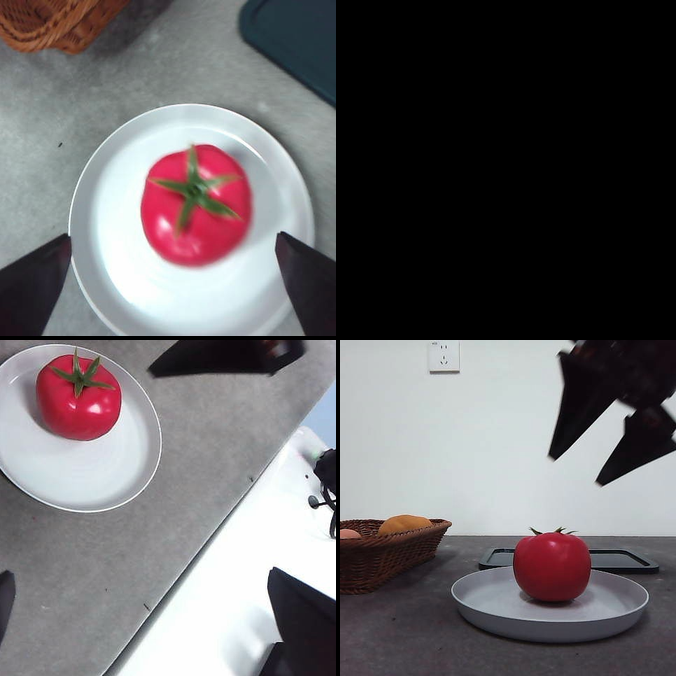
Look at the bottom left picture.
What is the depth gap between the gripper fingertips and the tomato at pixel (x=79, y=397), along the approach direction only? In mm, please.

244 mm

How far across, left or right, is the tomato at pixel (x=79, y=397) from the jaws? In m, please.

Left 0.060 m

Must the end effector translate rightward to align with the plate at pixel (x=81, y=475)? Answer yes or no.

No

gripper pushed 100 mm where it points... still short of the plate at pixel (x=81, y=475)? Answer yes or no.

Yes

